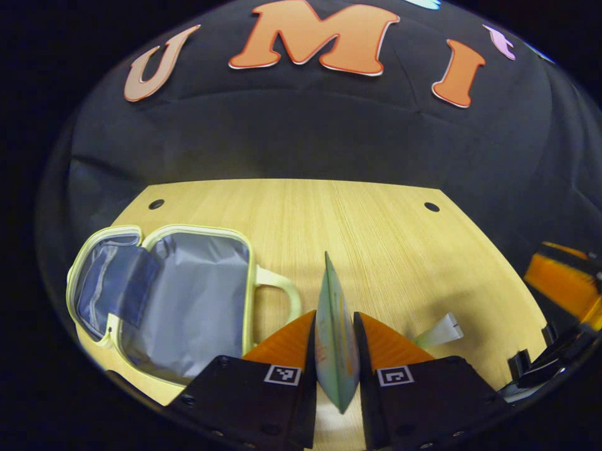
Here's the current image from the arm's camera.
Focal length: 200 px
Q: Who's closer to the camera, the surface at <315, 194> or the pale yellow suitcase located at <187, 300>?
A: pale yellow suitcase located at <187, 300>
